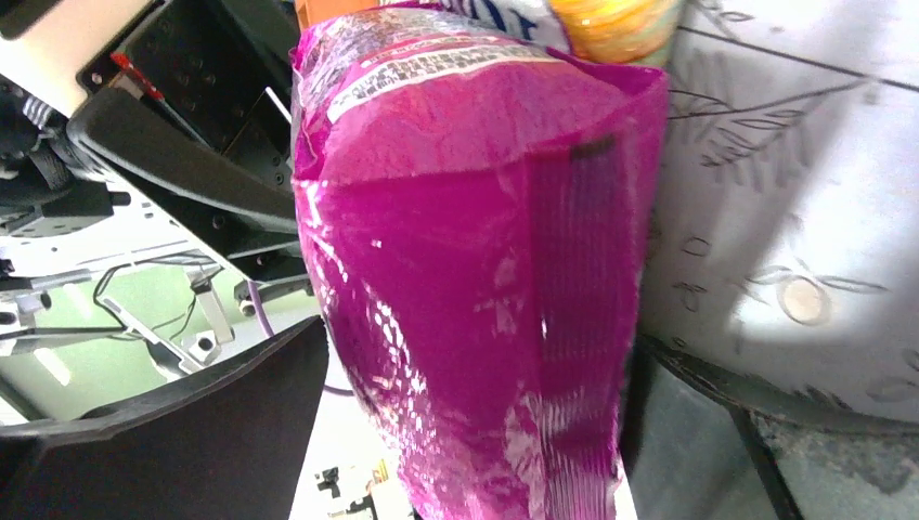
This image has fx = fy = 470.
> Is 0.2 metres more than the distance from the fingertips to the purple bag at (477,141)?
Yes.
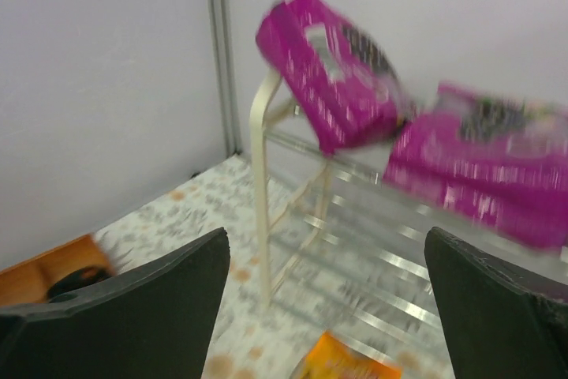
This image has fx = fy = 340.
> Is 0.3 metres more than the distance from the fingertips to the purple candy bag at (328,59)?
Yes.
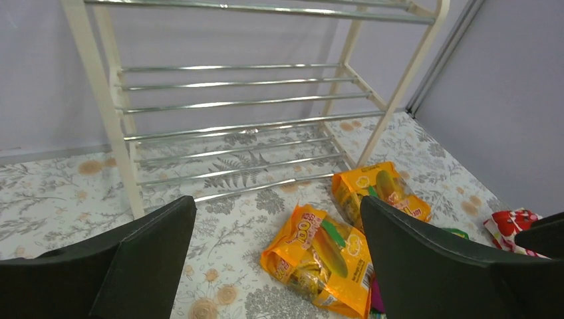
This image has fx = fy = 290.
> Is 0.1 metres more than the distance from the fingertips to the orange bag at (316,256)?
No.
